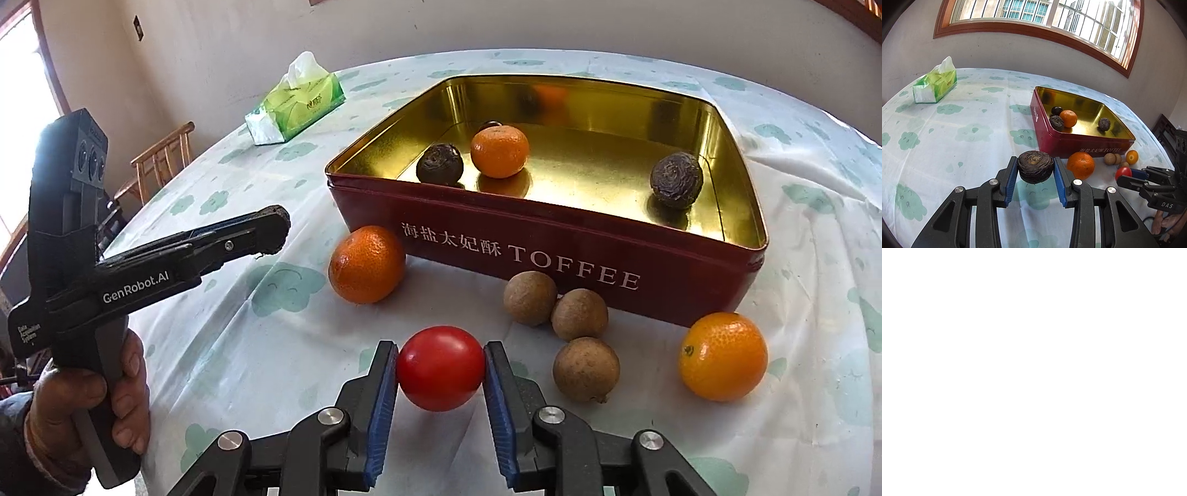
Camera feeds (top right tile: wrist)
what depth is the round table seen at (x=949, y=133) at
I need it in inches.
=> 6 in
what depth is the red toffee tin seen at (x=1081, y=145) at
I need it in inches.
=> 7 in
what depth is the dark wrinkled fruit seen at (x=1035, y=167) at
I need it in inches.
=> 4 in
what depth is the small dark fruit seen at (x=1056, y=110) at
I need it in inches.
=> 11 in
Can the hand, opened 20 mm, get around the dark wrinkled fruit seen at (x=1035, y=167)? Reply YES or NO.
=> NO
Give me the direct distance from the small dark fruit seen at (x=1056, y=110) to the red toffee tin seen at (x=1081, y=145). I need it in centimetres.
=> 12 cm
